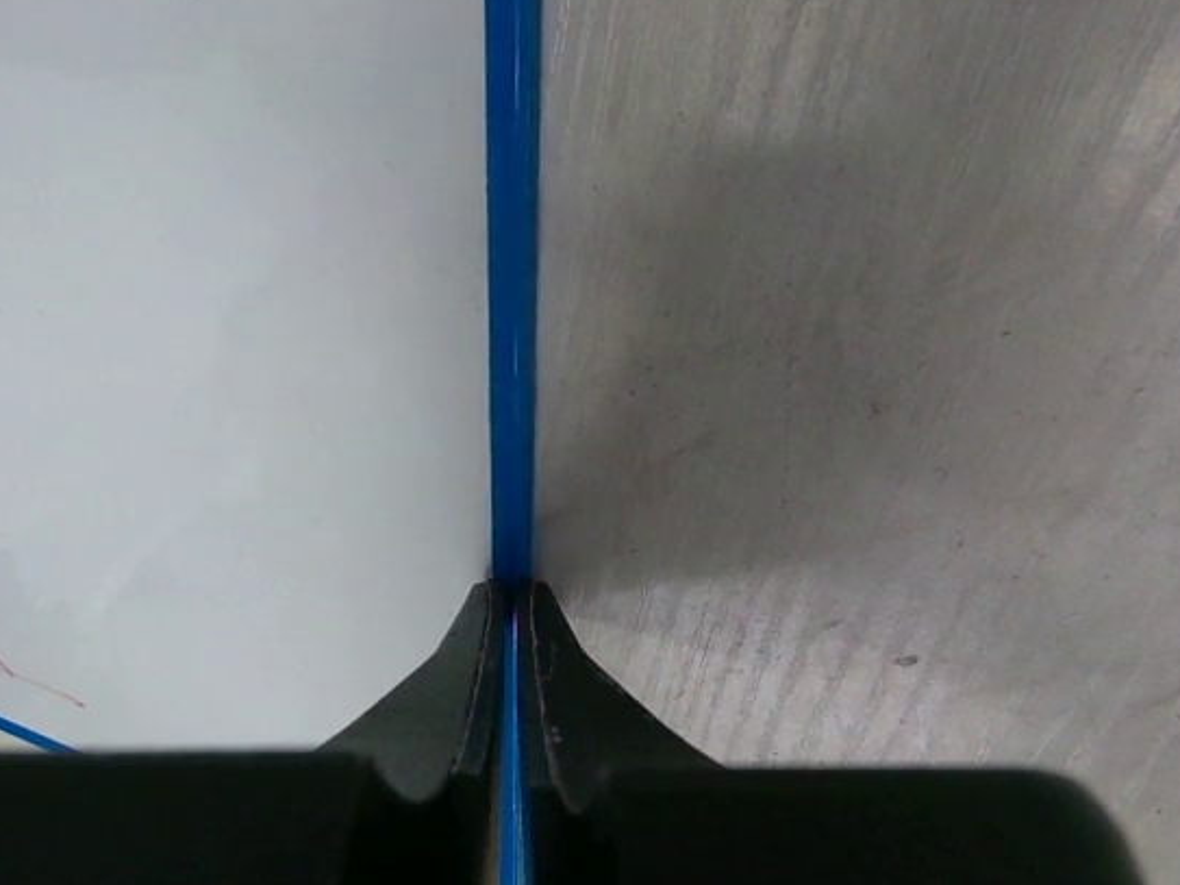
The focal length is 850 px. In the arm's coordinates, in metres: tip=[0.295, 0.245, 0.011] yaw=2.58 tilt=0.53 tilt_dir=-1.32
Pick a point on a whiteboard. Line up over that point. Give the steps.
Whiteboard: pixel (157, 312)
Going straight down, the gripper lands at: (522, 588)
Error right in the image ≈ -0.072 m
Error up in the image ≈ 0.043 m
Image right, in the arm's axes = (cos(yaw), sin(yaw)) = (cos(2.58), sin(2.58)) = (-0.846, 0.533)
Image up, in the arm's axes = (-sin(yaw), cos(yaw)) = (-0.533, -0.846)
Move = error right × image right + error up × image up = -0.072 × (-0.846, 0.533) + 0.043 × (-0.533, -0.846) = (0.038, -0.075) m
Target = tip + move = (0.295, 0.245) + (0.038, -0.075) = (0.333, 0.170) m
Length of the move = √(0.038² + (-0.075)²) = 0.084 m
Lined up to begin with (within 0.02 m)? 0.084 ≥ 0.02, so no
